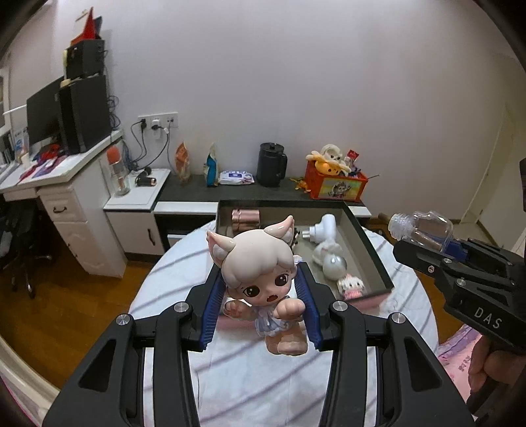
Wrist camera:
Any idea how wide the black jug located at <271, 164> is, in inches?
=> 6.3
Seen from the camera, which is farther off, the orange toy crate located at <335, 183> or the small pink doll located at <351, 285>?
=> orange toy crate
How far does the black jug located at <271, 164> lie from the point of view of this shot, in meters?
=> 1.046
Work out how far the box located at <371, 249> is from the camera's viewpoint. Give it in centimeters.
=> 32.9
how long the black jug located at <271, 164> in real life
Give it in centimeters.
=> 24.8
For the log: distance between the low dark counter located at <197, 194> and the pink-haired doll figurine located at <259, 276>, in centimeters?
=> 99.6
